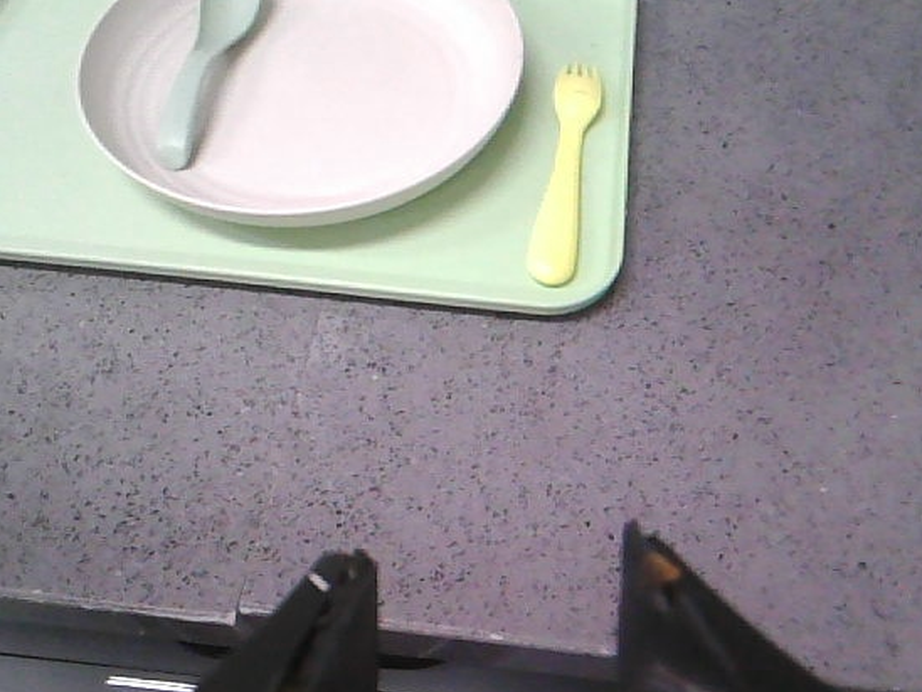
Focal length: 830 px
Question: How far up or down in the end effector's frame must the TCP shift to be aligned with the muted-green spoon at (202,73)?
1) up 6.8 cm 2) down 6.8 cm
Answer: 1

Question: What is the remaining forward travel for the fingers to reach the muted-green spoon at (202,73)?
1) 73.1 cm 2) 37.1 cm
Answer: 2

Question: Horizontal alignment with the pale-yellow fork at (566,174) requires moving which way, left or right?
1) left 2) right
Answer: 2

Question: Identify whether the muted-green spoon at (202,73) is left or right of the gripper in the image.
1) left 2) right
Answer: 1

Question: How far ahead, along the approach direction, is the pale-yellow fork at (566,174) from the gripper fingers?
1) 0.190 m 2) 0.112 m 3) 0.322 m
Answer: 3

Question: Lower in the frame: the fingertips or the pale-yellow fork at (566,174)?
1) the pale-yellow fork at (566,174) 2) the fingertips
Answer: 2

